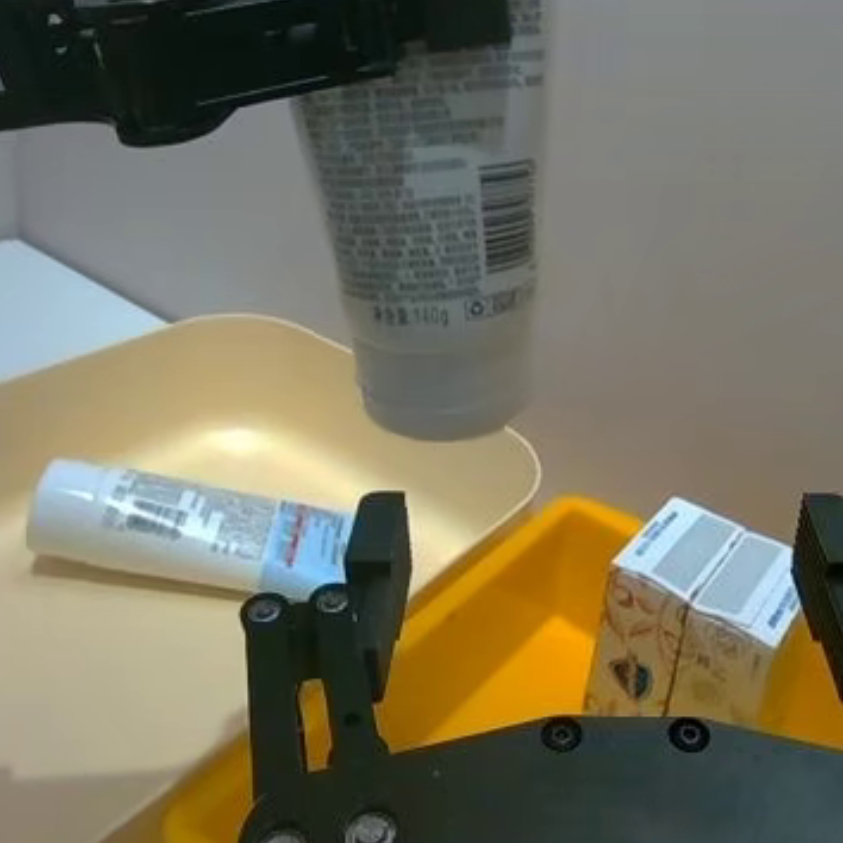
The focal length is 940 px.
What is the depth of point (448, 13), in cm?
18.6
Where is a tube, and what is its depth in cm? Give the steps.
Location: (122, 520)
Edge pixels: (178, 579), (197, 486)
Size in pixels = √((197 − 178)² + (579 − 486)²) = 95 px
Real size ≈ 4.6 cm
Depth = focal length × real size ÷ size in pixels = 940 × 4.6 ÷ 95 = 45.5 cm
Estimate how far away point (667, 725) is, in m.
0.12
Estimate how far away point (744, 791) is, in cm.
11.2
